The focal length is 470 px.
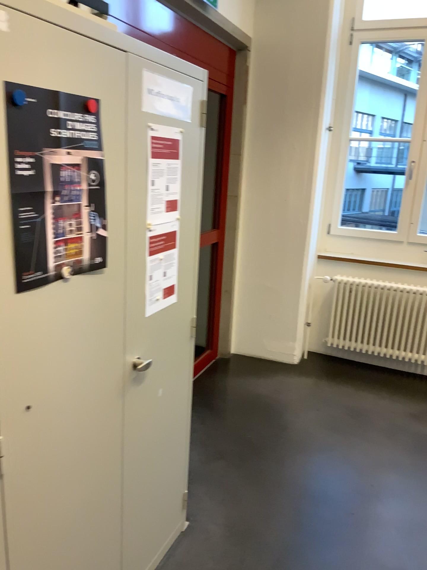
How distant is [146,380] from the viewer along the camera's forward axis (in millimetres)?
1592

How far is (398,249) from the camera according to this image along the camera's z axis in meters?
3.90

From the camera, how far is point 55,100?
102 centimetres

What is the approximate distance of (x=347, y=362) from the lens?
159 inches

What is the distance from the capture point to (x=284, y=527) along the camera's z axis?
214 centimetres

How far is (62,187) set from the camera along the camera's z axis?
3.55 ft

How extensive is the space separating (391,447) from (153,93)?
2.46 metres

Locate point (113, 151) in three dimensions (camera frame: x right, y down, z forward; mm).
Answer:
(-253, -325, 1209)

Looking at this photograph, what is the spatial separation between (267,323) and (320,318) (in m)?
0.48

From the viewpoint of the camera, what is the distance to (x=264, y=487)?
2.39 m

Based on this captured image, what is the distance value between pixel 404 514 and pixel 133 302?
1782 millimetres

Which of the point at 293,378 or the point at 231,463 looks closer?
the point at 231,463

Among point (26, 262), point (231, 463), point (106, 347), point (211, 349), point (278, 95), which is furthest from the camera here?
point (211, 349)

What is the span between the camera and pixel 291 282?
3.78 meters

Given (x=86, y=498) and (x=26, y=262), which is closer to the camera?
(x=26, y=262)

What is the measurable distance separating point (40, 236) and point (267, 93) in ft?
9.55

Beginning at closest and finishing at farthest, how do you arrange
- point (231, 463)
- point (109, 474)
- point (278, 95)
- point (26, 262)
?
point (26, 262), point (109, 474), point (231, 463), point (278, 95)

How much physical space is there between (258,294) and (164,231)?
242 cm

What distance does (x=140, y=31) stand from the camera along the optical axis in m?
2.26

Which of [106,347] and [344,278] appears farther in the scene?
[344,278]

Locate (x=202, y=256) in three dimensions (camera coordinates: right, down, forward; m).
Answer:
(-0.08, -0.18, 3.74)

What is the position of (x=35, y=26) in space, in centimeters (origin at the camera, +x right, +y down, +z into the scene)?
(-36, -51, 96)

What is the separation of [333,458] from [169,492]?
1.17m
